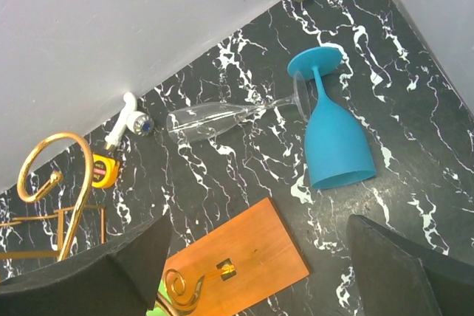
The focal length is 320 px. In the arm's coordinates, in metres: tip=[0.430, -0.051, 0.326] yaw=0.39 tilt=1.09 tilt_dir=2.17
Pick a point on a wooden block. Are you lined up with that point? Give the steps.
Wooden block: pixel (251, 240)
Spot straight below the gripper: (341, 230)
Offset right in the image ~ -0.123 m
Offset up in the image ~ -0.012 m
Image right, in the arm's axes = (cos(yaw), sin(yaw)) = (cos(0.39), sin(0.39)) = (0.925, 0.380)
Image up, in the arm's axes = (-sin(yaw), cos(yaw)) = (-0.380, 0.925)
Move = offset right * image right + offset up * image up = -0.123 * (0.925, 0.380) + (-0.012) * (-0.380, 0.925) = (-0.109, -0.058) m
New position = tip + move = (0.430, -0.051) + (-0.109, -0.058) = (0.321, -0.109) m
Length of the move = sqrt((-0.109)**2 + (-0.058)**2) = 0.123 m
Lined up (within 0.02 m)? 0.123 >= 0.02, so no
